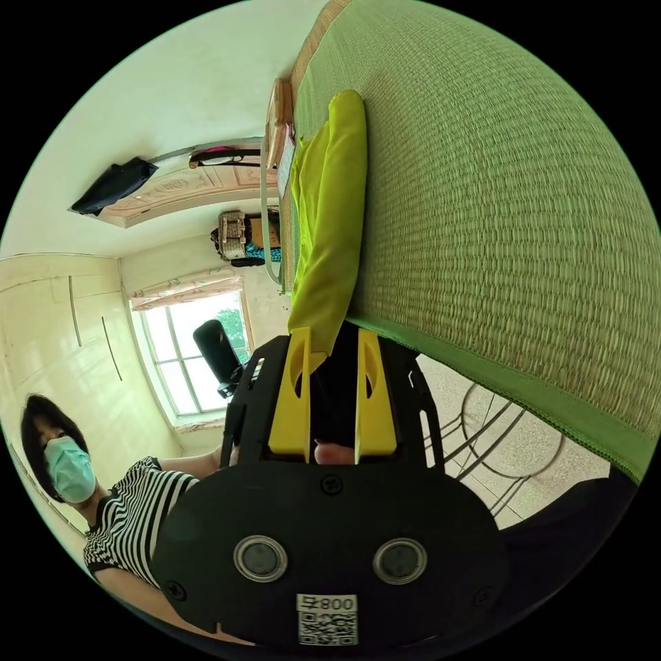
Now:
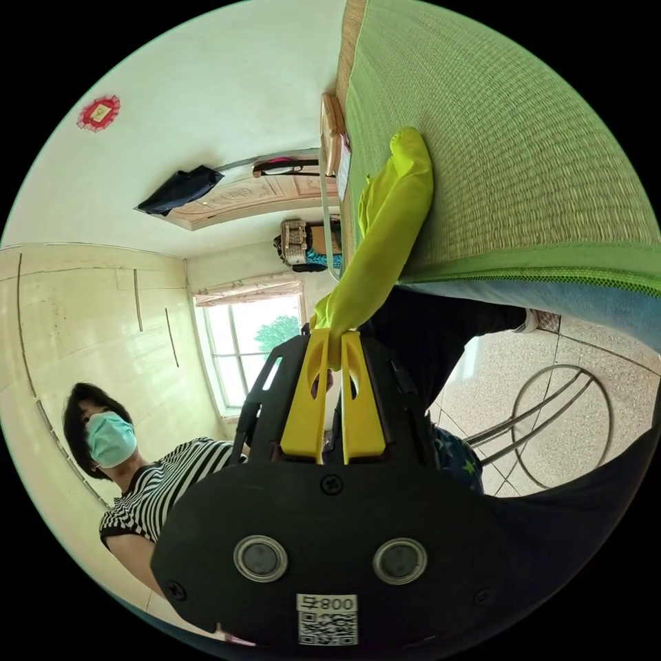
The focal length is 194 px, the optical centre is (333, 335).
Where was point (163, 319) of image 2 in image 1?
[100, 328]
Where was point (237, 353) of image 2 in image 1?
[179, 358]
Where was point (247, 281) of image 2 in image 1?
[184, 279]
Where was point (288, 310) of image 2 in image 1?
[228, 308]
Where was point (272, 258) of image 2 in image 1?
[209, 253]
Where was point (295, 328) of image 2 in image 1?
[237, 326]
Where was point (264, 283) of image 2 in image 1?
[202, 280]
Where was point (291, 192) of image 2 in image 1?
[230, 183]
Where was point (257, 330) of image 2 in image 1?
[197, 331]
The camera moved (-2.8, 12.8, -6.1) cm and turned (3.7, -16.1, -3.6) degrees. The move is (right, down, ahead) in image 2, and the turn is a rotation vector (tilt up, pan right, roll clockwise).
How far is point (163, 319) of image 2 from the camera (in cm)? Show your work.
Match in image 1: (100, 328)
Lens distortion: too large to triangulate
Estimated depth ≈ 292.3 cm
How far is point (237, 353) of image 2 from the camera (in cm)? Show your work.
Match in image 1: (179, 358)
Lens distortion: too large to triangulate
Estimated depth ≈ 425.6 cm
